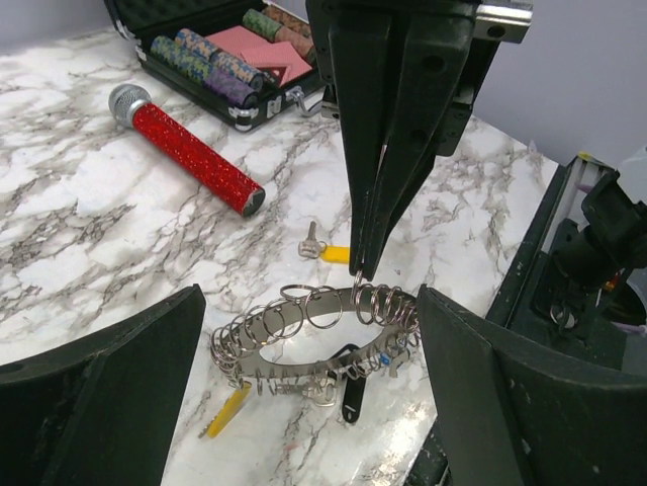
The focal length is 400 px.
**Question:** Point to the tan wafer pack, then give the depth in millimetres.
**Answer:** I can't see the tan wafer pack here.

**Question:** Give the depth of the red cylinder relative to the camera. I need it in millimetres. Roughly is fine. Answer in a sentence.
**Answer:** The distance from the camera to the red cylinder comes out to 452 mm.

